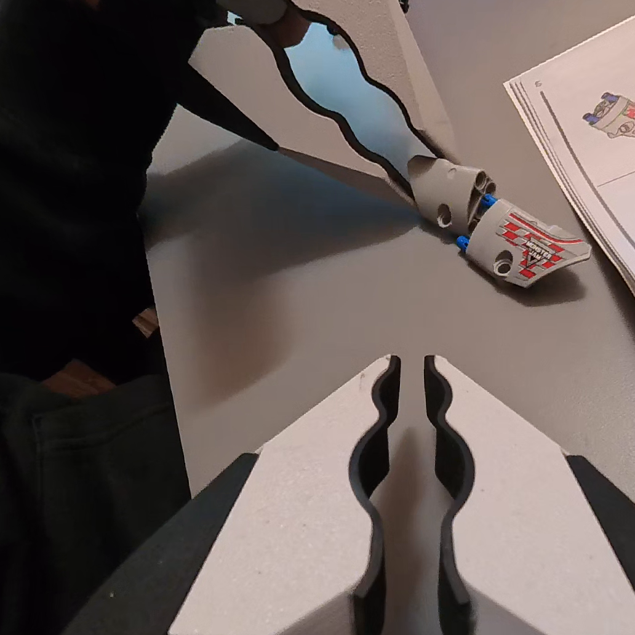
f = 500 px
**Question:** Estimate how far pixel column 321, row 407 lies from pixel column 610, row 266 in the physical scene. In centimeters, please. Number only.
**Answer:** 12.3

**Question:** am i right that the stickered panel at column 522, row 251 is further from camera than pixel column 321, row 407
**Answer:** yes

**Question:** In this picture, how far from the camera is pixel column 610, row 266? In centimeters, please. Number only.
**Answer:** 16.4

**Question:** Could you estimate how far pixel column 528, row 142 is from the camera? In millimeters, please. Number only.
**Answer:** 219

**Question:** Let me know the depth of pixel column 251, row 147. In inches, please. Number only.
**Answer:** 13.3

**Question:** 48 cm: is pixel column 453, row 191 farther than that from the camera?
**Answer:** no

